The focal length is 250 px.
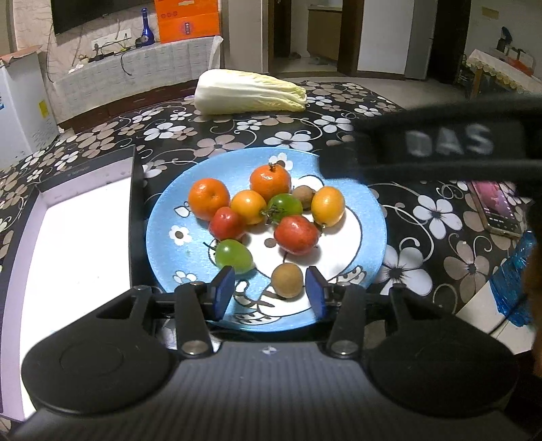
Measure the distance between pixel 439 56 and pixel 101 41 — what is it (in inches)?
160.47

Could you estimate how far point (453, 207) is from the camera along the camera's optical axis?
263 mm

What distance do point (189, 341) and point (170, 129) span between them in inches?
16.32

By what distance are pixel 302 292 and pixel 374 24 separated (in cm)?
288.6

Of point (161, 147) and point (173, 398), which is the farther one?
point (161, 147)

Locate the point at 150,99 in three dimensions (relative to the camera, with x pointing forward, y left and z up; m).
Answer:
(1.482, 0.827, 0.783)

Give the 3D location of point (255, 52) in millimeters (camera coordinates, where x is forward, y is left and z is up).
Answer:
(1856, 124, 1376)

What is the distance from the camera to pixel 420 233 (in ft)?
0.77

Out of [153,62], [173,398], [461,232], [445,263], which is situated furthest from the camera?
[153,62]

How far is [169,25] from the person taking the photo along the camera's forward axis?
1.20m

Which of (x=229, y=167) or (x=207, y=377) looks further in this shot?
(x=229, y=167)

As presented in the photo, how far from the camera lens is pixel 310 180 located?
270 millimetres

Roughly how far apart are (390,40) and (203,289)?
3.13 meters

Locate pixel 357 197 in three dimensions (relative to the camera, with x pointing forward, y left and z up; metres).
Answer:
(0.233, -0.084, 0.015)

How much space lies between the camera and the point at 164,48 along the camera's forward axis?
1.27 meters

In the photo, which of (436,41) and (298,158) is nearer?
(298,158)

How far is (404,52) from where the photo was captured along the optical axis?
2.27 meters

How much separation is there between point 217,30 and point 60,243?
1655mm

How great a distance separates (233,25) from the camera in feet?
5.32

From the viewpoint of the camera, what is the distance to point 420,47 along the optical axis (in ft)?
7.44

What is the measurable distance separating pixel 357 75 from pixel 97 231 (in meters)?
2.82

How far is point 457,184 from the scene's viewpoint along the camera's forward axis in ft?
0.97

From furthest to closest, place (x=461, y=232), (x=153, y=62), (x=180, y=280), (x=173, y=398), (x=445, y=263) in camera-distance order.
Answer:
(x=153, y=62) → (x=461, y=232) → (x=445, y=263) → (x=180, y=280) → (x=173, y=398)
